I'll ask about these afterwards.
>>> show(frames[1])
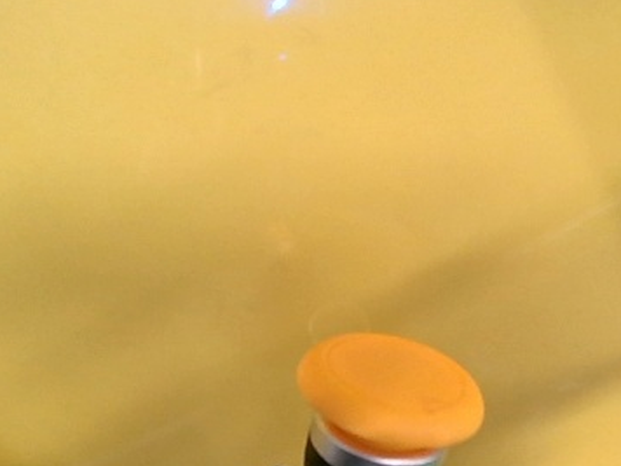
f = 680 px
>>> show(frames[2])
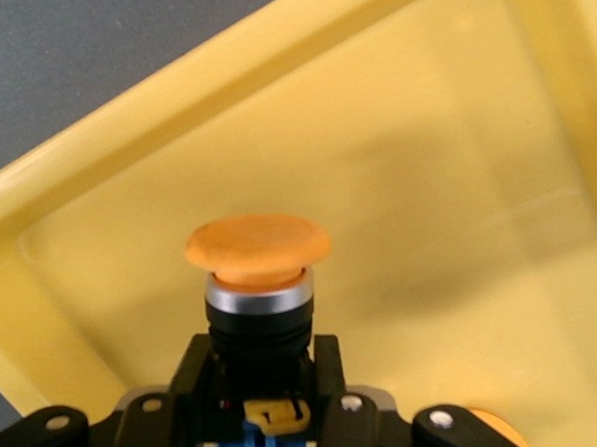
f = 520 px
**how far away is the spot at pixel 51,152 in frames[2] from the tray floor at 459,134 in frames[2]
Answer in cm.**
approx. 14.7 cm

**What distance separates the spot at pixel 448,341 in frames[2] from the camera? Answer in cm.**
approx. 23.2 cm

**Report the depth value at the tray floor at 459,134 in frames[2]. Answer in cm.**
approx. 19.5 cm

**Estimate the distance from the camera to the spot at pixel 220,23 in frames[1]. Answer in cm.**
approx. 15.5 cm

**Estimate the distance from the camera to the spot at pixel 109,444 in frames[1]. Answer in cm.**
approx. 19.2 cm

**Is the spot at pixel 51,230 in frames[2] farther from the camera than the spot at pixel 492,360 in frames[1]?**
yes

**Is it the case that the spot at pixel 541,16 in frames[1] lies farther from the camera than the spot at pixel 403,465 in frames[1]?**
yes

